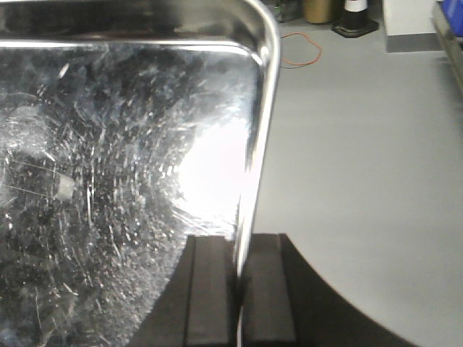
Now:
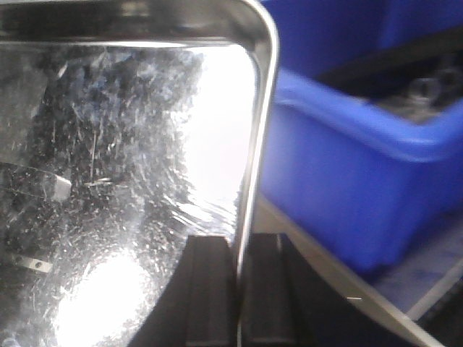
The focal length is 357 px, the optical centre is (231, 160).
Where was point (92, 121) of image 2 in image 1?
[93, 120]
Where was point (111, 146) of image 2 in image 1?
[113, 145]
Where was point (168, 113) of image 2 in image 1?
[170, 112]
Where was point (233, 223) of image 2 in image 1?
[234, 223]
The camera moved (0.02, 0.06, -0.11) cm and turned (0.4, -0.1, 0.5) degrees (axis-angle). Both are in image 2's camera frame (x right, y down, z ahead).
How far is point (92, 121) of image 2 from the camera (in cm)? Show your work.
Same point in image 1: (93, 120)
Lens distortion: small
Without the rotation = (93, 120) rotated by (-0.4, 0.1, -0.5) degrees = (93, 124)
Disparity in y = 124 - 121 = 3 px, too small to triangulate
Depth by eye: about 15.9 cm
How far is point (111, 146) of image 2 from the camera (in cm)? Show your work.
Same point in image 1: (113, 145)
Lens distortion: small
Without the rotation = (113, 145) rotated by (-0.4, 0.1, -0.5) degrees = (114, 149)
Disparity in x = 114 - 111 = 3 px, too small to triangulate
Depth by eye: about 15.6 cm
